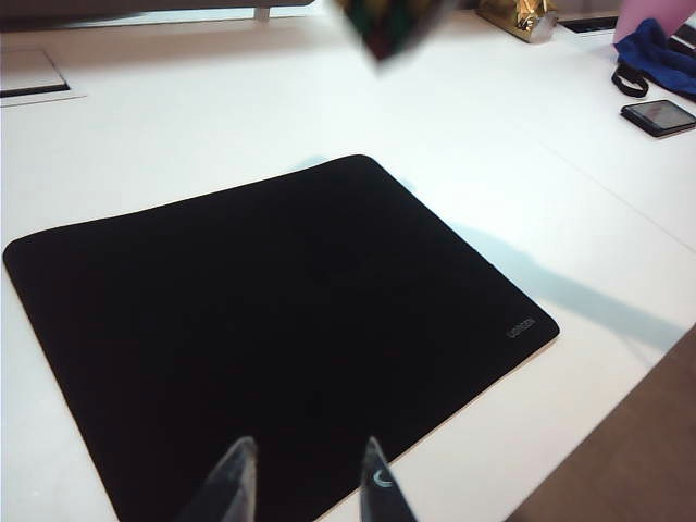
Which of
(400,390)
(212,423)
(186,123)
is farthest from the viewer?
(186,123)

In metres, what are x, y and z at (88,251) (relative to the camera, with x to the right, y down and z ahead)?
(-0.207, -0.008, 0.382)

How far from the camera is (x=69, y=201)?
41.5 cm

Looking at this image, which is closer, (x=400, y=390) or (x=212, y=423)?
(x=212, y=423)

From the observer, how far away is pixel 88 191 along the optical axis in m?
0.429

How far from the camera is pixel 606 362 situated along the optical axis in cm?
43.4

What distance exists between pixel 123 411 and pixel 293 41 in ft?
1.986

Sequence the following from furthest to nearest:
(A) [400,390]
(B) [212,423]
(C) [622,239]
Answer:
(C) [622,239], (A) [400,390], (B) [212,423]

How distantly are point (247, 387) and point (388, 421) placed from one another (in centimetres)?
9.9

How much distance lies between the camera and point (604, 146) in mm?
741

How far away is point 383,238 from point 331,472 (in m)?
0.229

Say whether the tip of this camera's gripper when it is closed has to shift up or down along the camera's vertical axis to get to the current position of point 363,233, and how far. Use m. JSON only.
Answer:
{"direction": "up", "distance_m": 0.066}

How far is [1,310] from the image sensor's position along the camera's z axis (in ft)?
1.095

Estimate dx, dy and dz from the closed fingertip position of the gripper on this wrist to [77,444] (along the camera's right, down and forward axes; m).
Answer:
(-0.153, 0.068, 0.193)

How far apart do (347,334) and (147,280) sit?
15.8cm

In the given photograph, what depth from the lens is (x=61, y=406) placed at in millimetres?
301

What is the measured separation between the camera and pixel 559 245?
1.770 ft

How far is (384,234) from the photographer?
479mm

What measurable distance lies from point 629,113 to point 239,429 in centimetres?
82.6

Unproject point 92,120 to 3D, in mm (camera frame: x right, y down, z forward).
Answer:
(-265, -143, 499)

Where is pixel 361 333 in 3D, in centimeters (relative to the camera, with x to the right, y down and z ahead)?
(0.3, 5.6, 38.8)

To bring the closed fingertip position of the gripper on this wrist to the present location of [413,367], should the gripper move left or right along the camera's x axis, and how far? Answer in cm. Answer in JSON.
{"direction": "right", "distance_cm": 5.2}

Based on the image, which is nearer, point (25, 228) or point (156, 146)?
point (25, 228)

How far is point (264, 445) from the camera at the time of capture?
0.310 m

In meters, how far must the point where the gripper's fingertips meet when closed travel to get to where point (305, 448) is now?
0.235

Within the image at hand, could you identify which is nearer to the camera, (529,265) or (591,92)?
(529,265)

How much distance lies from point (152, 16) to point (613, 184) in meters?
0.670
